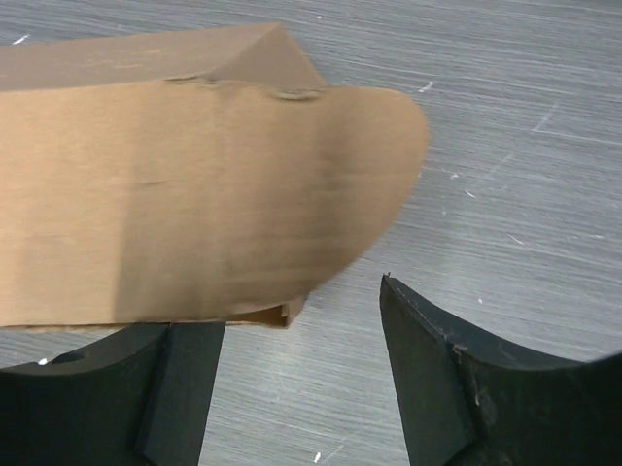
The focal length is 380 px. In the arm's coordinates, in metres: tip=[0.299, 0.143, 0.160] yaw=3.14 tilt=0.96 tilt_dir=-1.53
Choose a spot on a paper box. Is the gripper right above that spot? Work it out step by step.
Paper box: pixel (190, 179)
Spot straight below the gripper: (300, 283)
Gap right in the picture ≈ -0.025 m
Gap up in the picture ≈ 0.030 m
Picture right, in the arm's axes = (cos(yaw), sin(yaw)) = (cos(3.14), sin(3.14)) = (-1.000, 0.002)
Picture up, in the arm's axes = (-sin(yaw), cos(yaw)) = (-0.002, -1.000)
Move = gap right · picture right + gap up · picture up = -0.025 · (-1.000, 0.002) + 0.030 · (-0.002, -1.000) = (0.025, -0.030) m
Goal = tip + move = (0.299, 0.143) + (0.025, -0.030) = (0.324, 0.113) m
Distance to move = √(0.025² + (-0.030)²) = 0.039 m
Lined up (within 0.02 m)? 0.039 ≥ 0.02, so no
